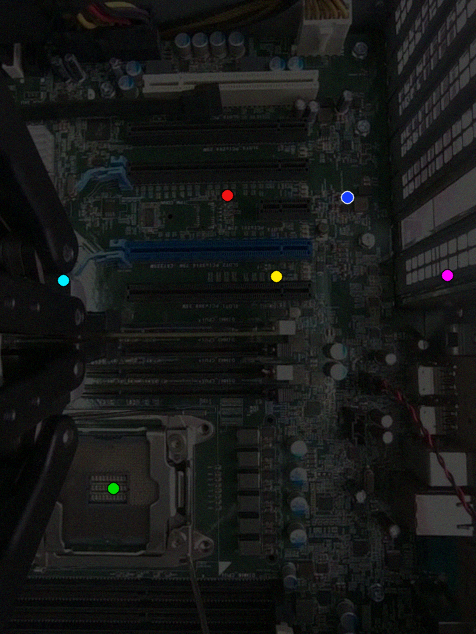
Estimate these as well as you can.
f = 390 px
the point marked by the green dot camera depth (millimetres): 191
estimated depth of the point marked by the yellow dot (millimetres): 198
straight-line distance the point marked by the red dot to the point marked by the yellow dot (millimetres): 48
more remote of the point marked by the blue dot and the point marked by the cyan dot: point marked by the blue dot
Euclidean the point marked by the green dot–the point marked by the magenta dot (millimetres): 177
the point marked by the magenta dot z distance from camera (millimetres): 147
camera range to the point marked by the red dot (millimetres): 200
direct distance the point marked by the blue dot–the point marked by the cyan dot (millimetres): 149
